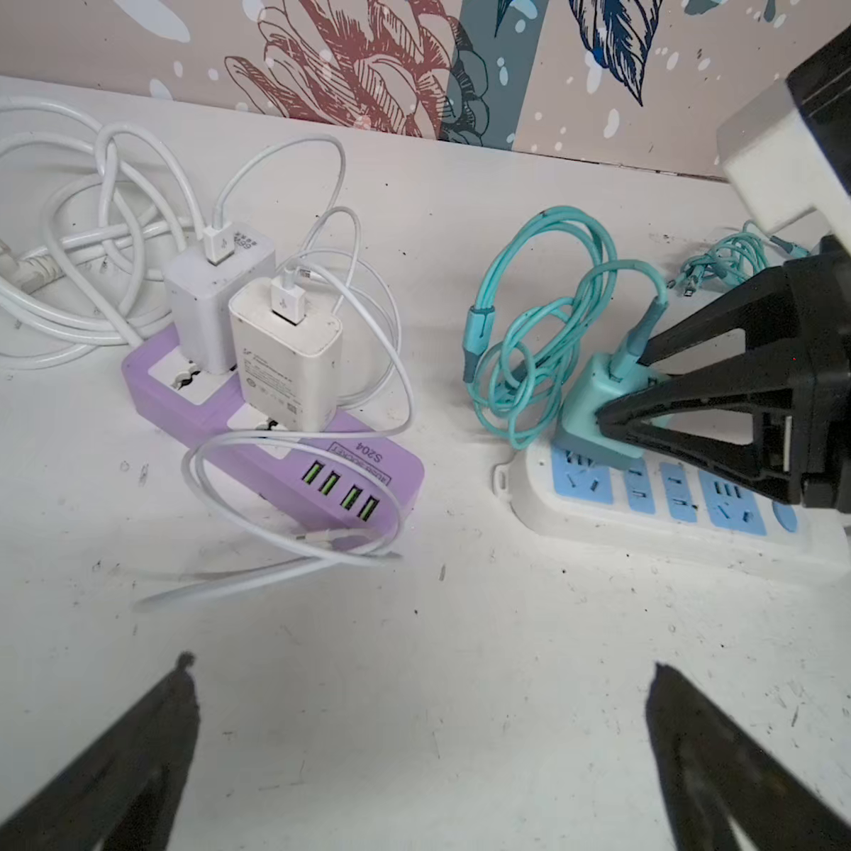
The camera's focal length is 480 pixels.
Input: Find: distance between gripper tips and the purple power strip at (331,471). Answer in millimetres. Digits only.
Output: 143
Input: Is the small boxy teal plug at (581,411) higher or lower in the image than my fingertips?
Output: Higher.
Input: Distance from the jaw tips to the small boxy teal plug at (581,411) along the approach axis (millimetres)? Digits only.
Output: 140
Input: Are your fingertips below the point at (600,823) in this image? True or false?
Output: False.
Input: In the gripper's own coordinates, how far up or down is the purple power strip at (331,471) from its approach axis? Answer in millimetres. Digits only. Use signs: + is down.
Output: 38
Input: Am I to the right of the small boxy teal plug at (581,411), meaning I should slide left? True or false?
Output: False.
